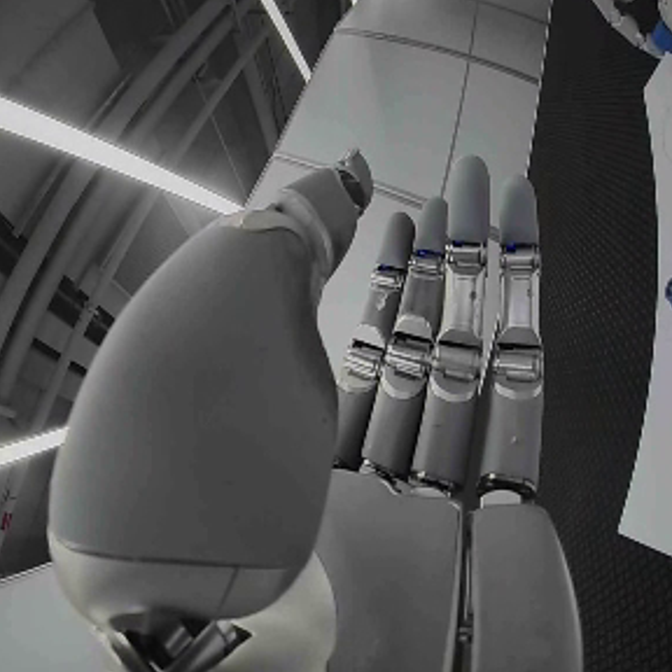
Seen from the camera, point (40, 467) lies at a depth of 194.9 cm.
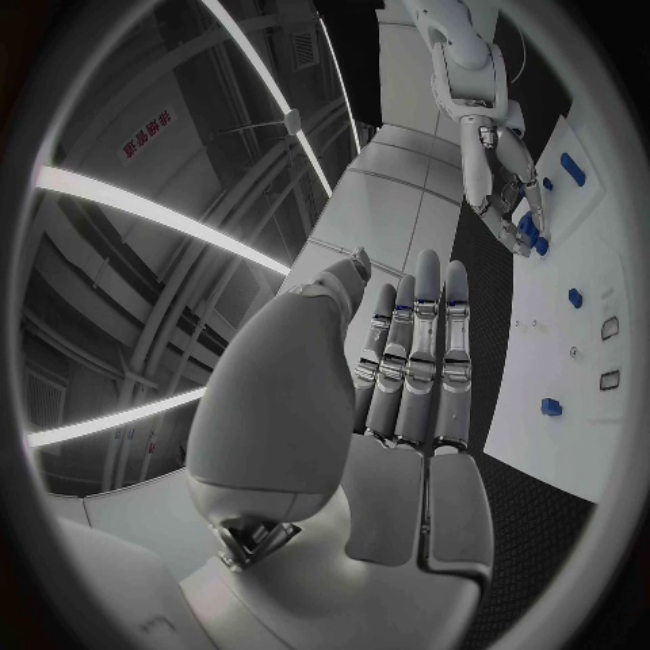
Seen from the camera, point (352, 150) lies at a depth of 363.3 cm.
